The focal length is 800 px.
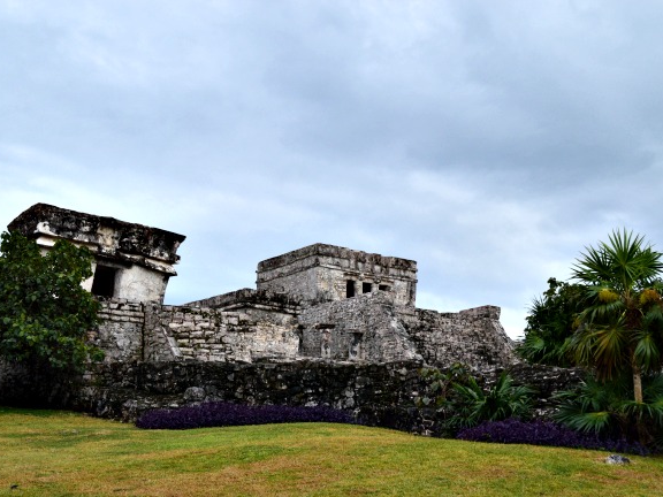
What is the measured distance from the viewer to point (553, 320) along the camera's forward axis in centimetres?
2207

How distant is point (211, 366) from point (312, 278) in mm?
17943

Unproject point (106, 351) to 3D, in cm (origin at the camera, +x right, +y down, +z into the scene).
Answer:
(-517, 237, 1831)

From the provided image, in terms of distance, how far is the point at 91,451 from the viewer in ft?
33.1

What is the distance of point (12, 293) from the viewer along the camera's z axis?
632 inches

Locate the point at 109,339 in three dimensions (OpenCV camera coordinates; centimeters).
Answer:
(-517, 214, 1860)

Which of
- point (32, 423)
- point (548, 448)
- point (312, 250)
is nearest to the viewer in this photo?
point (548, 448)

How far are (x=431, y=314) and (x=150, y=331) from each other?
12.8 metres

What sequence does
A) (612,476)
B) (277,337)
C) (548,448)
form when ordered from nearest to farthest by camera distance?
(612,476) → (548,448) → (277,337)

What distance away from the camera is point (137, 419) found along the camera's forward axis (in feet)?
43.8

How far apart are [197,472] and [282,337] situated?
14.7m

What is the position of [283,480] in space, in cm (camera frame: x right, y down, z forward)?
(-46, 221, 761)

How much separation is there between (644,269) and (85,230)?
14.4 m

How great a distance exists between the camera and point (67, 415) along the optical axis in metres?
14.8

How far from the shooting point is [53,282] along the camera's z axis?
1653 cm

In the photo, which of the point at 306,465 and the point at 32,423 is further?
the point at 32,423

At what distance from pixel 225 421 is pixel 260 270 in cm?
2307

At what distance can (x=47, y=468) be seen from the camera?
28.2 ft

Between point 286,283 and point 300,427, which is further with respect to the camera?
point 286,283

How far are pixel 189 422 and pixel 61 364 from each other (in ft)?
14.0

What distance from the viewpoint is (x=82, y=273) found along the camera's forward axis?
16.9 meters

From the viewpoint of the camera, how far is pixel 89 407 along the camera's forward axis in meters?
15.3

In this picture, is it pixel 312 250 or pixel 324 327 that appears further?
pixel 312 250
